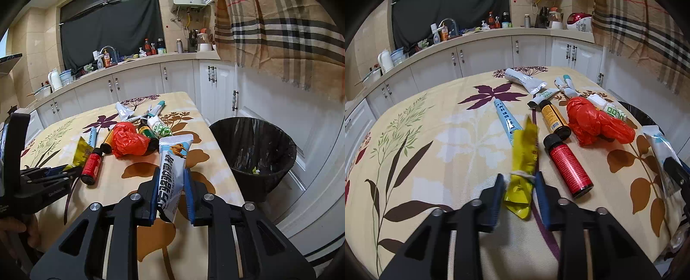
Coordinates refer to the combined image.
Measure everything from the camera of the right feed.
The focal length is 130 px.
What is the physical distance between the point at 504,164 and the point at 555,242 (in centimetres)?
9.4

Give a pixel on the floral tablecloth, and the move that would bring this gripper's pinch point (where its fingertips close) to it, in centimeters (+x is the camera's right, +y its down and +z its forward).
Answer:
(431,133), offset (-14.4, -5.2, 5.1)

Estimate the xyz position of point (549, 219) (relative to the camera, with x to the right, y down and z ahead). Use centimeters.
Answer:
(1.7, 4.2, 6.4)

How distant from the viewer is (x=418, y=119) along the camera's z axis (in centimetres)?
21.9

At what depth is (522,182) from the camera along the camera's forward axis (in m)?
0.106

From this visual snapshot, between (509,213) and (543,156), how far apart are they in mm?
72

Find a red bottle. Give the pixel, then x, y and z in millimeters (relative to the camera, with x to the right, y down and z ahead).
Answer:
[569,170], at (45, 23, 111)

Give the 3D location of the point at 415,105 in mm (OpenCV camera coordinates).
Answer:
(-296, -112, 276)

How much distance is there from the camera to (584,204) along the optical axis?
10.5 centimetres

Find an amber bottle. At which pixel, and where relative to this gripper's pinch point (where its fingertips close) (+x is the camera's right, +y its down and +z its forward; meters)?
(553,116), offset (0.042, -0.070, 0.028)

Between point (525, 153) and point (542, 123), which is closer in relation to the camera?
point (525, 153)

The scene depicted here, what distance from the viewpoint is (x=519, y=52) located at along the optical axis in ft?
2.935

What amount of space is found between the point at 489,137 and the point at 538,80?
165 mm

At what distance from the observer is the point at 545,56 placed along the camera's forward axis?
38.08 inches

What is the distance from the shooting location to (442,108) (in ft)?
0.769

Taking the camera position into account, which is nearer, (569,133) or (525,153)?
(525,153)

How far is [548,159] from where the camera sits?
142mm

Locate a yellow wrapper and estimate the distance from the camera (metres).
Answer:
[525,146], 0.117 metres

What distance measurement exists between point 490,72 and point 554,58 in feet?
2.835

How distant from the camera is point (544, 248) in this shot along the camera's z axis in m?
0.082

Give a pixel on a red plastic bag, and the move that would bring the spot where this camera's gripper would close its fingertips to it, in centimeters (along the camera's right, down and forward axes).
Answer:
(597, 123), offset (8.6, -5.8, -0.5)

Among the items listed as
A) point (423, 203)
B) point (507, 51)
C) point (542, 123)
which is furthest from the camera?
point (507, 51)

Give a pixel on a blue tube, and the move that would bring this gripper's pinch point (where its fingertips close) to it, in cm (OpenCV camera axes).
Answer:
(507, 116), offset (-1.7, -7.3, 4.8)
